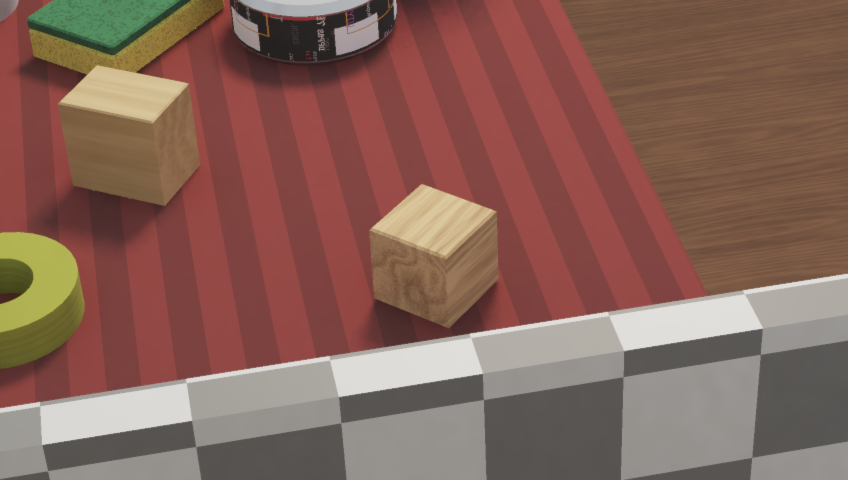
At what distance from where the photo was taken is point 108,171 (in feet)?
2.873

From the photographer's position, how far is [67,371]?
0.786 meters

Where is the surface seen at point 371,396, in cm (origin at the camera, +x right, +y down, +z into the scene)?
(-1.6, 4.9, 60.3)

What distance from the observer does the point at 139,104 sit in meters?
0.859

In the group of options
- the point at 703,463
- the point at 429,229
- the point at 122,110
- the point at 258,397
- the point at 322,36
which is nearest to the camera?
the point at 258,397

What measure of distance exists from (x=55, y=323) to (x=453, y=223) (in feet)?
0.555

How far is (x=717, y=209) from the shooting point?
1.956 m

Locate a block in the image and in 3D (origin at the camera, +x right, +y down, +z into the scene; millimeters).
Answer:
(130, 134), at (-131, -47, 856)

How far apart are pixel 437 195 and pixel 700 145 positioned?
1.276 m

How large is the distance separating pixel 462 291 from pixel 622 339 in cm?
18.6

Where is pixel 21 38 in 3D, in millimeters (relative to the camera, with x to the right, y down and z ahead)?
(-209, -105, 1000)

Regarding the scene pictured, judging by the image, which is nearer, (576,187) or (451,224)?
(451,224)

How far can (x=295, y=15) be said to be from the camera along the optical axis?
945 millimetres

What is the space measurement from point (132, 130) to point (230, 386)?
0.274 meters

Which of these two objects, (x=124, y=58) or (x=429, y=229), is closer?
(x=429, y=229)

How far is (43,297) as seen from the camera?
0.795m

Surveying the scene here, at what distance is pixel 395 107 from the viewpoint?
933 millimetres

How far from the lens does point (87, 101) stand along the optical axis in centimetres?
86.2
